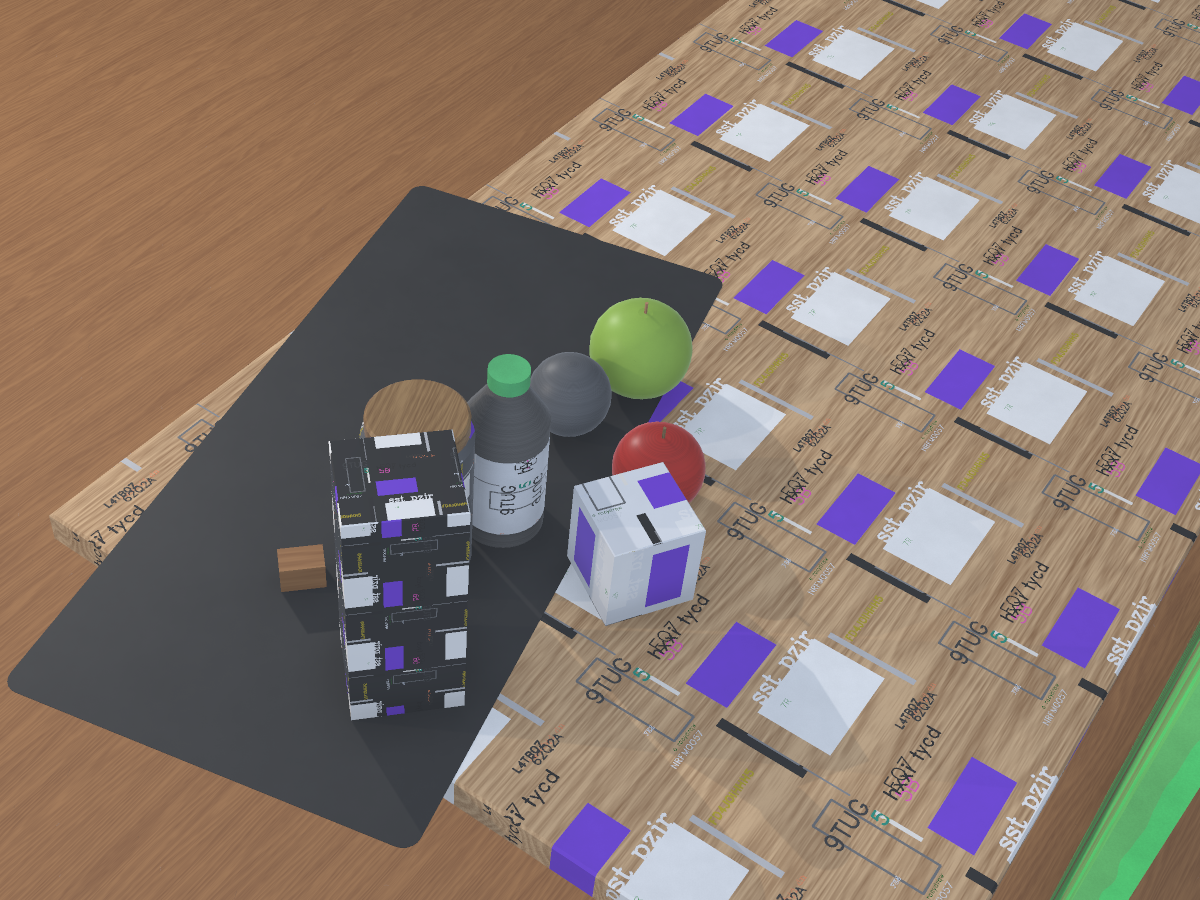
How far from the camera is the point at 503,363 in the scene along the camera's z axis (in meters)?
1.110

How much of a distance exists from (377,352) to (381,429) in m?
0.278

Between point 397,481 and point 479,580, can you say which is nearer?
point 397,481

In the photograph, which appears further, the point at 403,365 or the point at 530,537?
the point at 403,365

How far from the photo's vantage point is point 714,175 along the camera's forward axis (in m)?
1.543

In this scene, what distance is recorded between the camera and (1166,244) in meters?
1.523

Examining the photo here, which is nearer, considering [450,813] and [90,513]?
[90,513]

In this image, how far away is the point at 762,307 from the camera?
1.412m

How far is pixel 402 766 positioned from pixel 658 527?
23.8 centimetres

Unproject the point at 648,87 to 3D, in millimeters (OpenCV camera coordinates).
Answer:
(50, -370, 1640)

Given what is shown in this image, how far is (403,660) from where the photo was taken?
104.2 centimetres

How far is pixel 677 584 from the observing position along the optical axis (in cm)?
115.1

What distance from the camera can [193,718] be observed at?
106.9cm

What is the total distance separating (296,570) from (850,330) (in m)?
0.541

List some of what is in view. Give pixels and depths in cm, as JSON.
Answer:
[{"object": "block", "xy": [301, 568], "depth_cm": 113.7}, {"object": "ball", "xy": [573, 392], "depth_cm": 123.3}]

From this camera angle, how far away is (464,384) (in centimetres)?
131.3

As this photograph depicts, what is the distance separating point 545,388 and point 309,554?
22.6 centimetres

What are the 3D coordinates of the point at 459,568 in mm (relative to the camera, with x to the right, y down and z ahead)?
(-86, 73, 987)
